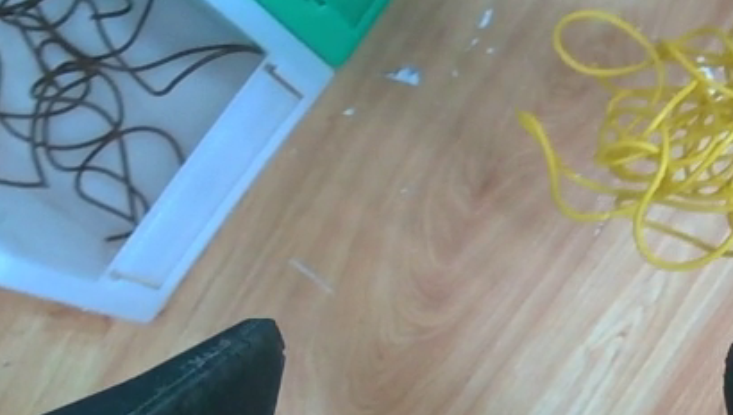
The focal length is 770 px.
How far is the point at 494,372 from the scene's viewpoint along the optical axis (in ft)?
1.110

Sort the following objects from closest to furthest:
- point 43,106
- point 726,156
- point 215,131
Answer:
point 726,156 < point 215,131 < point 43,106

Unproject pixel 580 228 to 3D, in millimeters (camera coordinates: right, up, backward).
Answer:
(95, -9, -335)

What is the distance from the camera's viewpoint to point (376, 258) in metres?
0.336

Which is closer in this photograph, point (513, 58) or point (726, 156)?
point (726, 156)

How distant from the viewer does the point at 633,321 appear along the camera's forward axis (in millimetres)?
337

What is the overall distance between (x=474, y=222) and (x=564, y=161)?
0.157ft

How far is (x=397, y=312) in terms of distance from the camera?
1.107 feet

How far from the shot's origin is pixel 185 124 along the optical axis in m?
0.330

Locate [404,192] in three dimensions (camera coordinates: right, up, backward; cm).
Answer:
(1.7, 0.6, -33.5)

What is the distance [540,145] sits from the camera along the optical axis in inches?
13.13

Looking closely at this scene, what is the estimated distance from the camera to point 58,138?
12.97 inches

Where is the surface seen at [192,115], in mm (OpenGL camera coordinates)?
(-68, 37, -330)

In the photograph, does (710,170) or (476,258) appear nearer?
(710,170)

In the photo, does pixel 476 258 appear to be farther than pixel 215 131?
Yes

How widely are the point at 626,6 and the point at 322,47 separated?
0.452ft

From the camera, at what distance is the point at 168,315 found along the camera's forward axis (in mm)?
338

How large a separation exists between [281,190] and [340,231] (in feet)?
0.097

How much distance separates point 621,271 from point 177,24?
8.39 inches

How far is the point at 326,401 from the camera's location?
0.339 metres

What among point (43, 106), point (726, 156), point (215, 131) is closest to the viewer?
point (726, 156)

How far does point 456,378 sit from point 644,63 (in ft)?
0.532

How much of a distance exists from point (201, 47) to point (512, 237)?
0.490 ft
